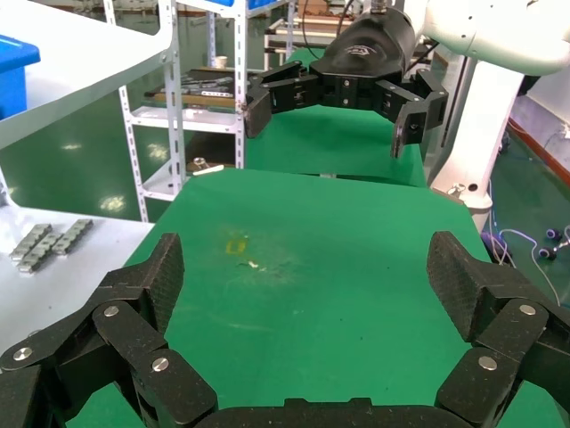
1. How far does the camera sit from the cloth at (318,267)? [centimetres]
I'd say 56.6 centimetres.
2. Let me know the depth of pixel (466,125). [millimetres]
About 1338 millimetres.
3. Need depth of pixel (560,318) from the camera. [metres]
Roughly 0.103 metres.
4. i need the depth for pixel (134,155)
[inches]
Close to 49.9 inches.
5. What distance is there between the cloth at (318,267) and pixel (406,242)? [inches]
6.5 inches or so.
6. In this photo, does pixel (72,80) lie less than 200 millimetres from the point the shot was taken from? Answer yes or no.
no
